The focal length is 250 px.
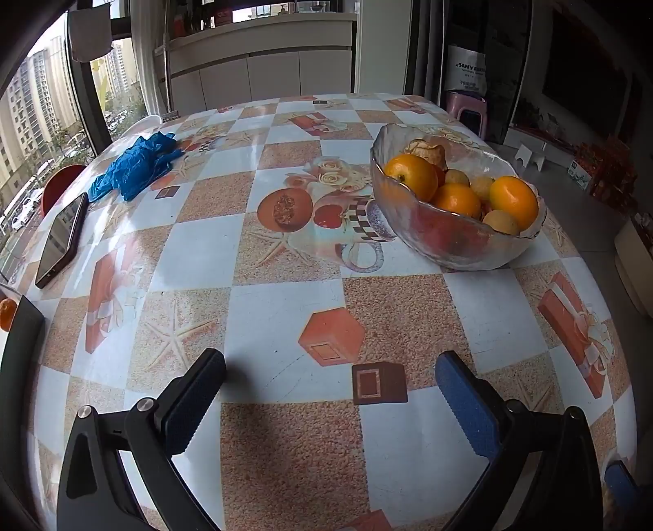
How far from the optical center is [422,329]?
124 millimetres

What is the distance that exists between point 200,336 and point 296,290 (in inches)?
2.33

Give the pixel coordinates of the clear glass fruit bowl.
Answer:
[457,241]

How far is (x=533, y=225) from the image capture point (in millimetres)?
116

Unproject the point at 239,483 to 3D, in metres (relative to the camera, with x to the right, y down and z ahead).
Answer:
(-0.039, 0.089, 0.078)

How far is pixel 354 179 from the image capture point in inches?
8.05

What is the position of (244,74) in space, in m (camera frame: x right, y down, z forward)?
(-0.472, -1.139, 0.999)

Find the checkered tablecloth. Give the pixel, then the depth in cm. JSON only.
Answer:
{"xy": [286, 319], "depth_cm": 12.7}

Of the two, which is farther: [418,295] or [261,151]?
[261,151]

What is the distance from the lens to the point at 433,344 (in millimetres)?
119

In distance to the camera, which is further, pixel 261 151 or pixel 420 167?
pixel 261 151

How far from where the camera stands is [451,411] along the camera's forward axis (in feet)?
0.32

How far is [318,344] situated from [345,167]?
169mm

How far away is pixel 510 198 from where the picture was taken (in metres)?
0.12

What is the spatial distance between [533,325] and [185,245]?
244 millimetres

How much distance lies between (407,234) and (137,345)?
6.74 inches

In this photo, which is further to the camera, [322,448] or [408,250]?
[408,250]

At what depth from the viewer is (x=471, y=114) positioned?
111.7 centimetres

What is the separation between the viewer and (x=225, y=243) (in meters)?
0.16
